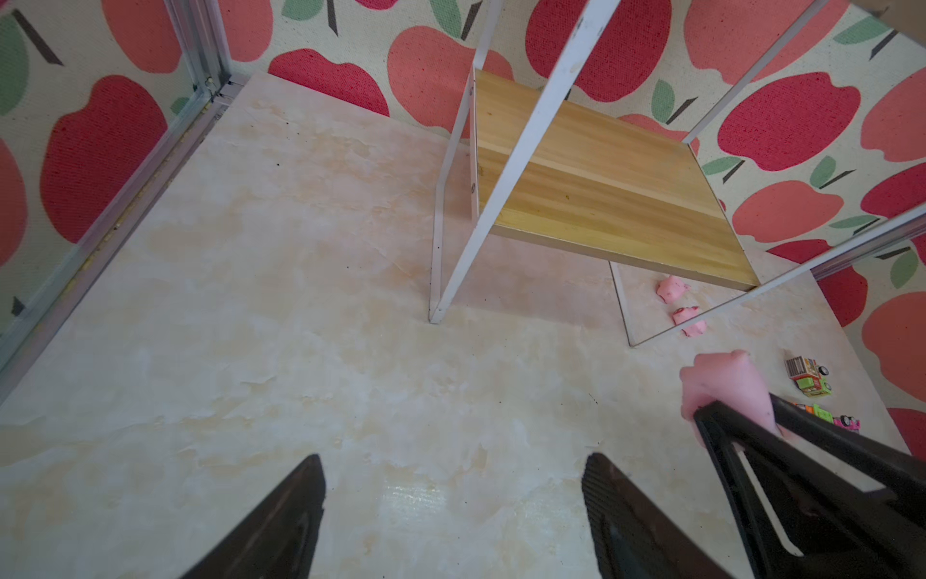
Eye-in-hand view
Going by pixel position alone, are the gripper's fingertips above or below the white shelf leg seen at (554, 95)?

Below

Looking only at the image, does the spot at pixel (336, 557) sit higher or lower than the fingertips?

Lower

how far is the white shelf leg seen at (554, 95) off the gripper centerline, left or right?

Right by 5.2 cm

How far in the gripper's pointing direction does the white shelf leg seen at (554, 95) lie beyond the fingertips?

12.4 cm

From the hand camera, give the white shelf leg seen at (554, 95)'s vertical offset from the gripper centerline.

Up by 9.3 cm

